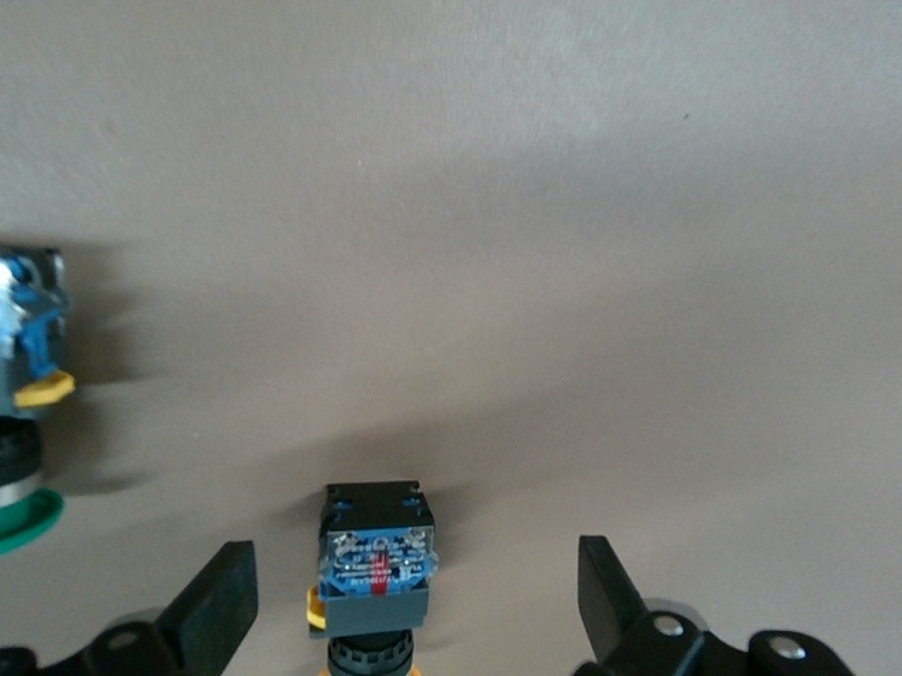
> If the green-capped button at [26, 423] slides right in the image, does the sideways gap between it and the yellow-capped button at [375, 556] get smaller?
Yes.
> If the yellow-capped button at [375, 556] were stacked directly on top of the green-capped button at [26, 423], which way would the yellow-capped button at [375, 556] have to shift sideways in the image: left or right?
Left.
